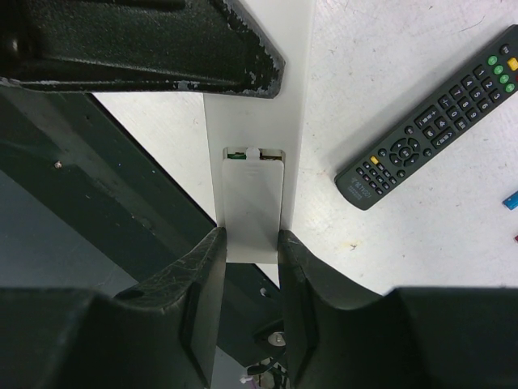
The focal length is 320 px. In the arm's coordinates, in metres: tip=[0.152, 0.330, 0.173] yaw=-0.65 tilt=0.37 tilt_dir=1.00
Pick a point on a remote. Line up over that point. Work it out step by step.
Remote: at (486, 81)
Spot straight below the gripper: (251, 233)
Offset right in the picture ~ 0.183 m
Offset up in the picture ~ 0.048 m
Picture right, in the arm's axes = (cos(yaw), sin(yaw)) = (cos(-0.65), sin(-0.65)) = (0.796, -0.605)
Picture up, in the arm's axes = (-sin(yaw), cos(yaw)) = (0.605, 0.796)
Move = offset right * picture right + offset up * picture up = 0.183 * (0.796, -0.605) + 0.048 * (0.605, 0.796) = (0.175, -0.073) m
Target = tip + move = (0.152, 0.330) + (0.175, -0.073) = (0.327, 0.257) m
Length of the move = sqrt(0.175**2 + (-0.073)**2) = 0.190 m
Lined up before moving (within 0.02 m)? 0.190 >= 0.02, so no
